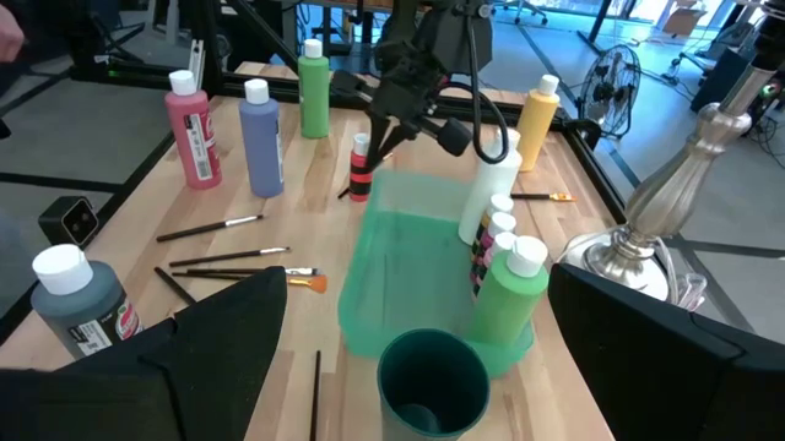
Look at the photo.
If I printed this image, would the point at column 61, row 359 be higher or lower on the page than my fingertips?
lower

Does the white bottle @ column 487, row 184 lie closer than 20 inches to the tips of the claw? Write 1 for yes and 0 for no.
1

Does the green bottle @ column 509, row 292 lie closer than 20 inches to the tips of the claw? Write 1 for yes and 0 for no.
1

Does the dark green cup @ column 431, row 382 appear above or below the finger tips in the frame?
below

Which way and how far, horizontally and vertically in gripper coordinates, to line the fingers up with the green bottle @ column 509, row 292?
3.4 inches right, 4.6 inches down

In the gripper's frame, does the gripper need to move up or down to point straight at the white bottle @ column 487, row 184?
down

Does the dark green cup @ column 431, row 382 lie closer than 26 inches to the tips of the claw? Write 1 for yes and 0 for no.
1

